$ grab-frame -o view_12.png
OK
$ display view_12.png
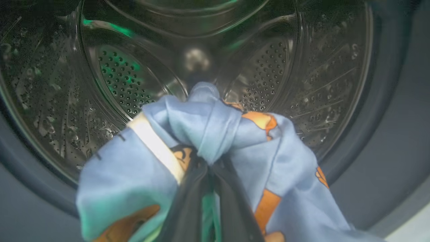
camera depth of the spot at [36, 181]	12.4 cm
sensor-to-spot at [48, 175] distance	13.6 cm
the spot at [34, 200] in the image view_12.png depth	11.9 cm
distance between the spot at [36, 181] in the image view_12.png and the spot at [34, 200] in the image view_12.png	1.4 cm
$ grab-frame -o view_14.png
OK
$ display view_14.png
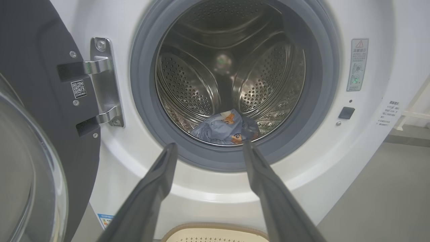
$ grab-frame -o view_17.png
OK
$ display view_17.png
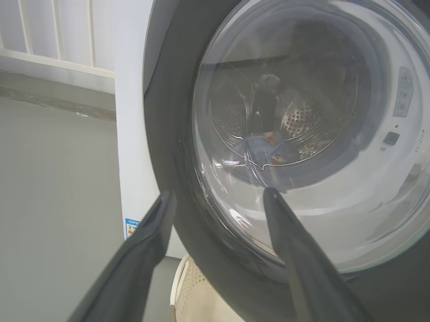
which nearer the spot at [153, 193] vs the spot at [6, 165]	The spot at [153, 193]
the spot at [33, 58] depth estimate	106.5 cm
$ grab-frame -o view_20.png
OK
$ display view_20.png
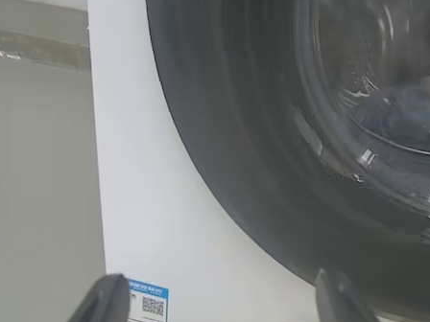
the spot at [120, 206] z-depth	46.9 cm
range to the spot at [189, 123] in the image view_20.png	35.8 cm
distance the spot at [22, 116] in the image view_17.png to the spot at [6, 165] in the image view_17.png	41.4 cm
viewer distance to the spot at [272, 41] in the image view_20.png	34.0 cm
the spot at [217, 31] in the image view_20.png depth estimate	32.3 cm
